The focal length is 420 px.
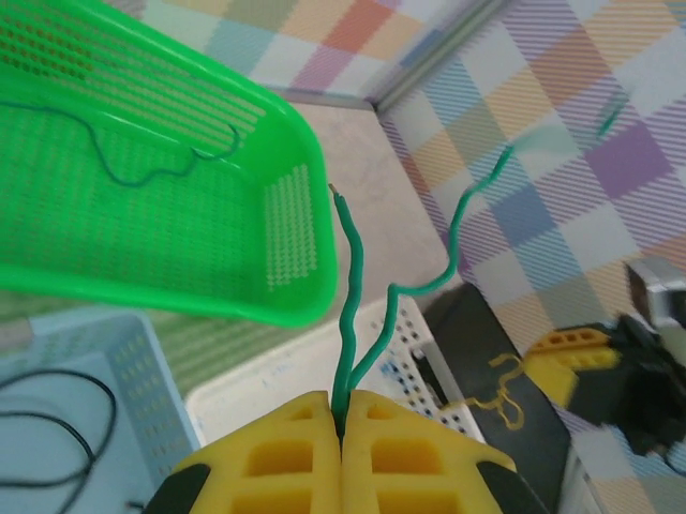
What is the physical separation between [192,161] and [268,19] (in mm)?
215

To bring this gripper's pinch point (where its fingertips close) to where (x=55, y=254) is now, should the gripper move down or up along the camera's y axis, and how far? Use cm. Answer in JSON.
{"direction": "up", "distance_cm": 3.8}

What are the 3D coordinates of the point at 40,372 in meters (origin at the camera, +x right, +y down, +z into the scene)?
(-0.212, 0.081, 0.297)

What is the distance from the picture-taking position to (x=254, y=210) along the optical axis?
1.618 feet

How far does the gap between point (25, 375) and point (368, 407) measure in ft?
1.017

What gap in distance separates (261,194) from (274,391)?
227 mm

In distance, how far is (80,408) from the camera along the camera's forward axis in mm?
306

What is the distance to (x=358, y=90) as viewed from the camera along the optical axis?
797 millimetres

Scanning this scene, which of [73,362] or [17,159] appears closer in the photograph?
[73,362]

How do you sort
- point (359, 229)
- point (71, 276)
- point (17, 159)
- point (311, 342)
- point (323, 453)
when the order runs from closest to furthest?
1. point (323, 453)
2. point (71, 276)
3. point (17, 159)
4. point (311, 342)
5. point (359, 229)

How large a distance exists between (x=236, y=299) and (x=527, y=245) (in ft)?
1.813

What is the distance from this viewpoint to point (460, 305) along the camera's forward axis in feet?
1.935

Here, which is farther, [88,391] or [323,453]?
[88,391]

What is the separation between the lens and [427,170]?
849 millimetres

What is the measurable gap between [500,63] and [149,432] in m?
0.752

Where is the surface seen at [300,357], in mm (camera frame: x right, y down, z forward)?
(-39, 107, 454)

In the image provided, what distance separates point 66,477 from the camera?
0.284 meters

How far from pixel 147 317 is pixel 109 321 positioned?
2.3cm

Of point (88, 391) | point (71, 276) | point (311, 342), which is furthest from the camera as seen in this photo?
point (311, 342)

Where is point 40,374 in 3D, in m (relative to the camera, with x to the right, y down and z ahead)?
(-0.212, 0.083, 0.298)

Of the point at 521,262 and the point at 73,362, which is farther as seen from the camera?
the point at 521,262

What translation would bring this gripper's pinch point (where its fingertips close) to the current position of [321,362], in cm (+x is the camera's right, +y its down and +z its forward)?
(-1.8, 8.1, 37.7)

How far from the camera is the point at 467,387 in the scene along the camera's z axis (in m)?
0.521

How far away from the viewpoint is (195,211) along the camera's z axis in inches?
17.46

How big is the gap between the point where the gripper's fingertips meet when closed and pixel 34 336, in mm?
229

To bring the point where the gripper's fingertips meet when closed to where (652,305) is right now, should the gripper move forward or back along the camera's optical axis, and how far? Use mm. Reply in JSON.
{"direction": "forward", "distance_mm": 192}

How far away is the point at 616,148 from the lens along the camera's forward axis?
642mm
